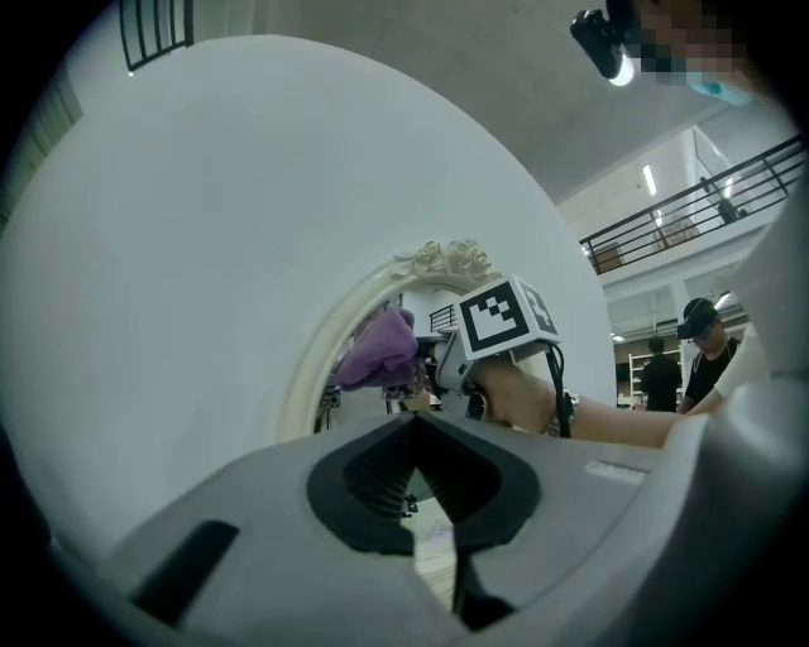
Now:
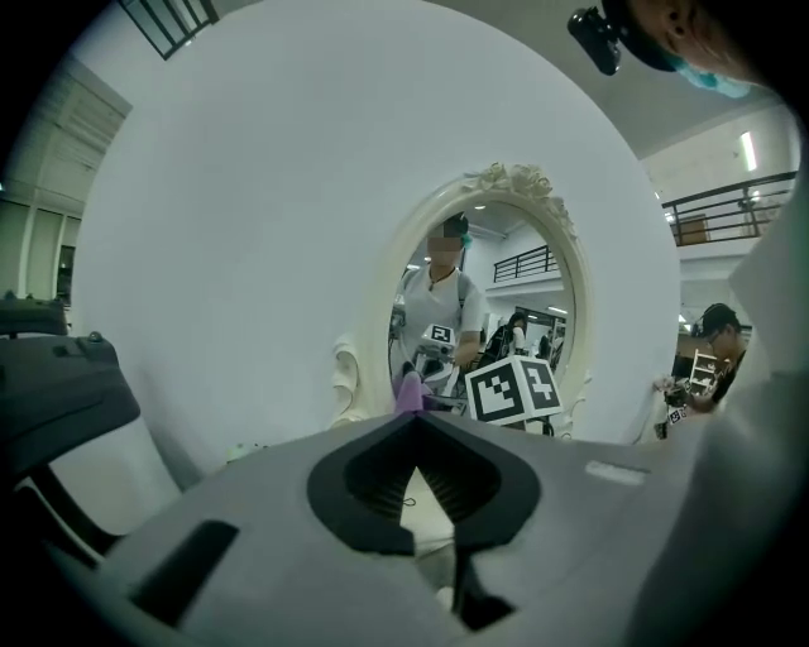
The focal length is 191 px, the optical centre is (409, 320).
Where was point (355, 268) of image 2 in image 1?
[259, 394]
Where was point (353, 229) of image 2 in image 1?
[252, 339]
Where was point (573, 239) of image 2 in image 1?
hidden
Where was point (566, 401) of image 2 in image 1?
hidden
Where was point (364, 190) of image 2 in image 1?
[268, 282]
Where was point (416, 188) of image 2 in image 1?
[335, 279]
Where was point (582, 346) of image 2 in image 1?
hidden
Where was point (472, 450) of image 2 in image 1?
on the gripper
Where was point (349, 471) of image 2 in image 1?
on the gripper
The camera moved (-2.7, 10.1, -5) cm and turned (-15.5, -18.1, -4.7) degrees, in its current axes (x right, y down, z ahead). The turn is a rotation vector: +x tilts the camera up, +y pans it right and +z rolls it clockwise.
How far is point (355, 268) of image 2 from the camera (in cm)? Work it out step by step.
In image 1: (259, 394)
Lens distortion: too large to triangulate
Estimated depth: about 29.5 cm
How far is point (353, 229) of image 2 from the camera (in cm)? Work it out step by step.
In image 1: (252, 339)
Lens distortion: too large to triangulate
Estimated depth: about 28.9 cm
